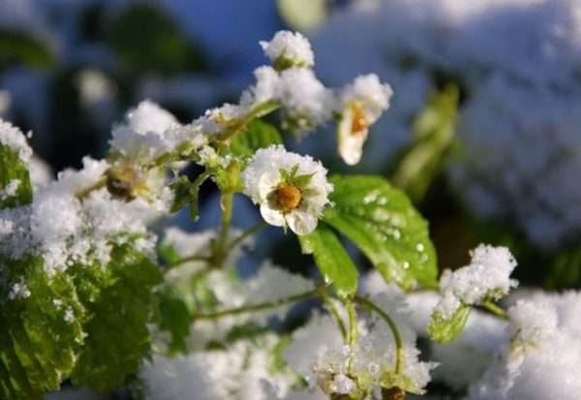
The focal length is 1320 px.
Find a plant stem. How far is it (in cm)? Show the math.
Location: (261, 305)
Edges: (195, 320), (321, 292)
Size in the image = sqrt((321 - 195)^2 + (320 - 292)^2) = 129 px
Actual size ≈ 2.9 cm
Depth = focal length * actual size / size in the image = 1320 * 2.9 / 129 = 29.7 cm
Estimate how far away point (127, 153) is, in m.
0.27
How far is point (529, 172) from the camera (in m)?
0.39
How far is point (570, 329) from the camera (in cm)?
28.9
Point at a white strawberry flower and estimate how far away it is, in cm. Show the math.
Location: (288, 188)
Edges: (254, 156), (318, 217)
Size in the image = sqrt((318 - 254)^2 + (217 - 156)^2) = 88 px
Actual size ≈ 1.7 cm
Depth = focal length * actual size / size in the image = 1320 * 1.7 / 88 = 25.5 cm
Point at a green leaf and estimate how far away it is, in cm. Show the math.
Location: (115, 317)
Edges: (102, 390), (129, 243)
Size in the image = sqrt((129 - 102)^2 + (390 - 243)^2) = 149 px
Actual size ≈ 3.1 cm
Depth = focal length * actual size / size in the image = 1320 * 3.1 / 149 = 27.5 cm
